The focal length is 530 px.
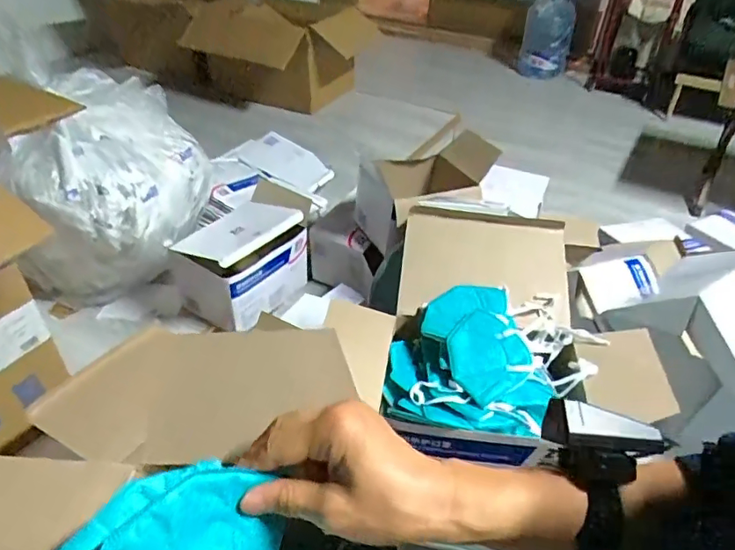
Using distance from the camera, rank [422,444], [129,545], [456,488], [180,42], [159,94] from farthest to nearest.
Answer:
[180,42], [159,94], [422,444], [456,488], [129,545]

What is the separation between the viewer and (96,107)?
1074 millimetres

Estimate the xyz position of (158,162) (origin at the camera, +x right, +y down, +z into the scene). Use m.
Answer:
(-0.450, -0.244, 1.140)

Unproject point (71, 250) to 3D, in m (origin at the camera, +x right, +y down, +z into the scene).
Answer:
(-0.603, -0.049, 1.077)

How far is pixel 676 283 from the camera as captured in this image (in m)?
0.943

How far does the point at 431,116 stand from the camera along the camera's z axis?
196.6 cm

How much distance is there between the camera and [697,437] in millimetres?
873

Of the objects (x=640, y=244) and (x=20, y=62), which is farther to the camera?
(x=640, y=244)

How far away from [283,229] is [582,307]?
0.643m

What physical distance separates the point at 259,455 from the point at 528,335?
52.9cm

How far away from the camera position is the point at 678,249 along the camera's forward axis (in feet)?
4.430

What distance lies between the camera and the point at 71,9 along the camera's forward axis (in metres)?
2.175

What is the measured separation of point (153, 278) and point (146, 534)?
1009mm

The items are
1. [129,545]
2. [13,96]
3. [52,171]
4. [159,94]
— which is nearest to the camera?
[129,545]

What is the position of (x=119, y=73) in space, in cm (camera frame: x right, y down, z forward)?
(-110.4, -89.6, 234.8)

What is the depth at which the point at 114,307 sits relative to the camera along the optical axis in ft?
3.844

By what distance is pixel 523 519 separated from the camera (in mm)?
309

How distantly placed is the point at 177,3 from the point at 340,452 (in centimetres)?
221.5

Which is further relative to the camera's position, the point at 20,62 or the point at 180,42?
the point at 180,42

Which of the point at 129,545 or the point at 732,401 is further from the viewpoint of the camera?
the point at 732,401

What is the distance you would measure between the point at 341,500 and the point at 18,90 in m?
0.867

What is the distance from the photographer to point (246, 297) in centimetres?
110.8

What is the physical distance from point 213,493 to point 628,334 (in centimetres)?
60.2
